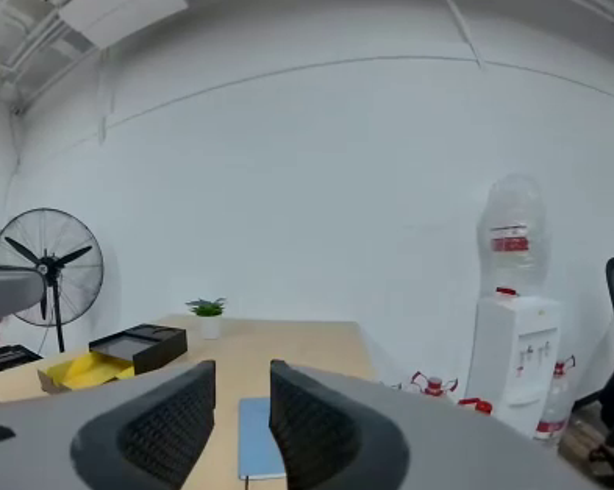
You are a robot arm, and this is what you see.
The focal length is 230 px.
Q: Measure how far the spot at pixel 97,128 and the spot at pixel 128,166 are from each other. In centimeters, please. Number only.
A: 55.9
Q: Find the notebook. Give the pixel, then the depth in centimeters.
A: 255,437, 33.3 centimetres
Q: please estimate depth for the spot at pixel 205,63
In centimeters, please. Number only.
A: 120.7
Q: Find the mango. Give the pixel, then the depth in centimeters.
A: no mango in this image
